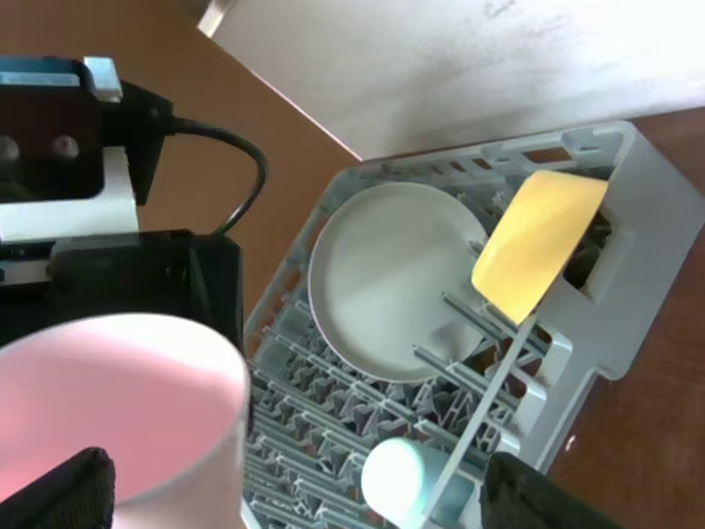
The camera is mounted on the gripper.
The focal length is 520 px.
> Quick one: fingertip distance to the pink cup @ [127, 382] (meters)? Round it.
0.06 meters from the fingertips.
